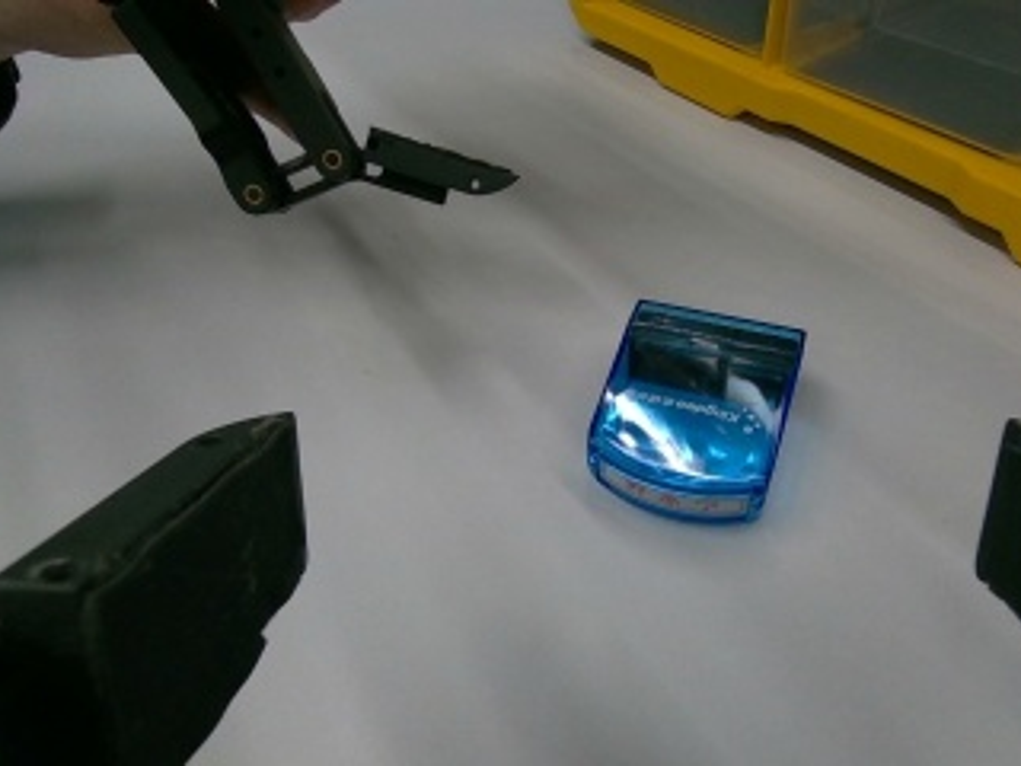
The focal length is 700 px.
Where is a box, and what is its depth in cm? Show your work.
Pixel: (697, 413)
Edge pixels: (603, 388), (779, 435)
Size in pixels = √((779 − 603)² + (435 − 388)²) = 182 px
Physical size ≈ 4.7 cm
Distance from the camera = focal length × physical size / size in pixels = 700 × 4.7 / 182 = 18.1 cm
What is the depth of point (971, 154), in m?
0.24
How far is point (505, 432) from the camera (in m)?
0.20
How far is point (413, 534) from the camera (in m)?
0.18
